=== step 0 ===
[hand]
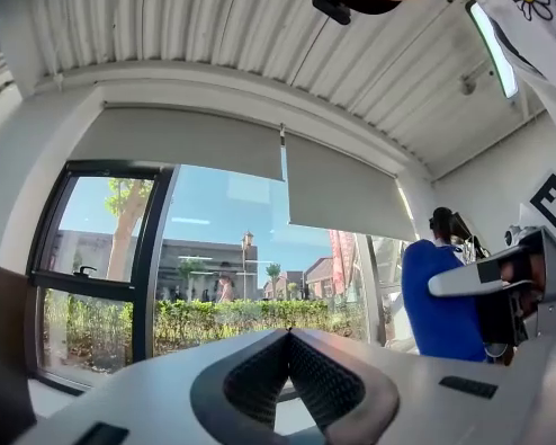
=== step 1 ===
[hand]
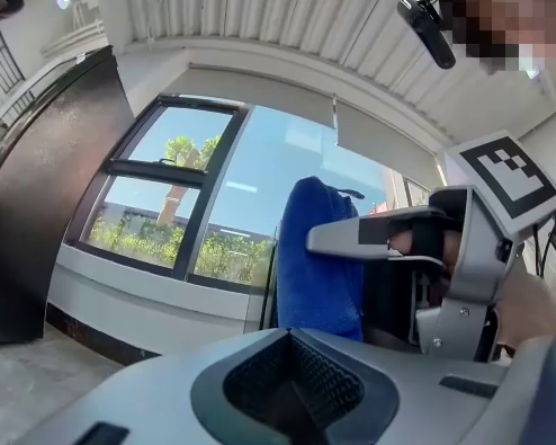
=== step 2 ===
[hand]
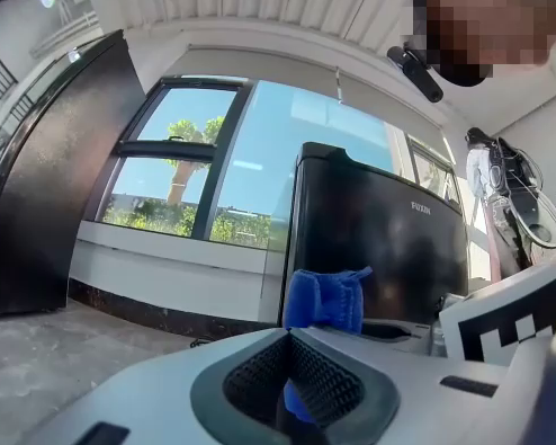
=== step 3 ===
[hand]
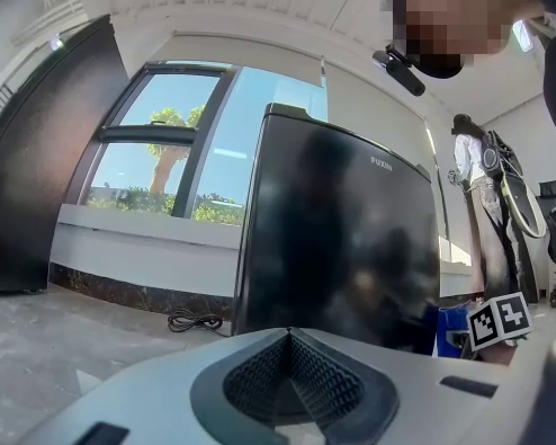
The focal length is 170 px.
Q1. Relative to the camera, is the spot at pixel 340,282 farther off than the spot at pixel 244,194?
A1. no

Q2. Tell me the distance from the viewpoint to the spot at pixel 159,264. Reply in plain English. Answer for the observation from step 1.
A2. It's 88.7 cm away.

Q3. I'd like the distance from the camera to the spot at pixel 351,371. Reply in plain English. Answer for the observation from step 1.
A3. About 5.0 cm from the camera.

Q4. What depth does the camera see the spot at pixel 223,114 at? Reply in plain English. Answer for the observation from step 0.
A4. 141.2 cm from the camera.

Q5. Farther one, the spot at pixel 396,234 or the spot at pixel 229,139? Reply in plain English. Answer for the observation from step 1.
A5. I think the spot at pixel 229,139.

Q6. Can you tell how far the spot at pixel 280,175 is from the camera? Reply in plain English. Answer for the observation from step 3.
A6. 22.5 cm.

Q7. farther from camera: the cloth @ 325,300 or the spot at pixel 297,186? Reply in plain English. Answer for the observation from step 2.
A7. The spot at pixel 297,186, it's more distant.

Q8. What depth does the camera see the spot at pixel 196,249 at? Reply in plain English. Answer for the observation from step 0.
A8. Somewhere near 100.0 cm.

